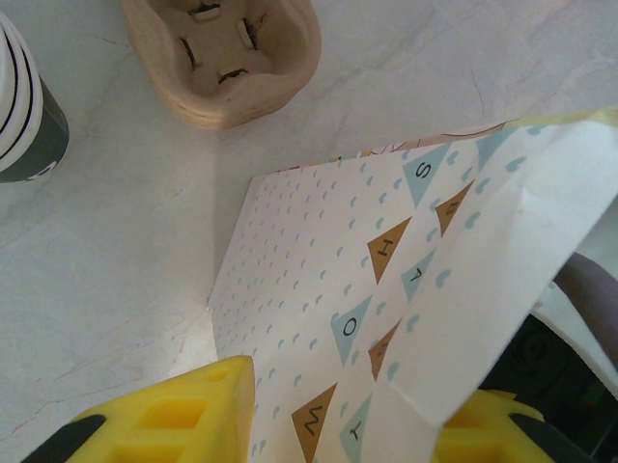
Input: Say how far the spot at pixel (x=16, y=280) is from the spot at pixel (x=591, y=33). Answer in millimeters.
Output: About 596 millimeters.
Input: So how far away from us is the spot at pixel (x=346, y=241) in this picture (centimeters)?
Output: About 11.6 centimeters.
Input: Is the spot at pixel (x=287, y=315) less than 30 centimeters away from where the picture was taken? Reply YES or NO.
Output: YES.
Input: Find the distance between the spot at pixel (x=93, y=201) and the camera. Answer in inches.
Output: About 10.5 inches.
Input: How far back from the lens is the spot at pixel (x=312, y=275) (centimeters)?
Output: About 12.9 centimeters.
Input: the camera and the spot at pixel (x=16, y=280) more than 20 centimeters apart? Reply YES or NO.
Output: YES.
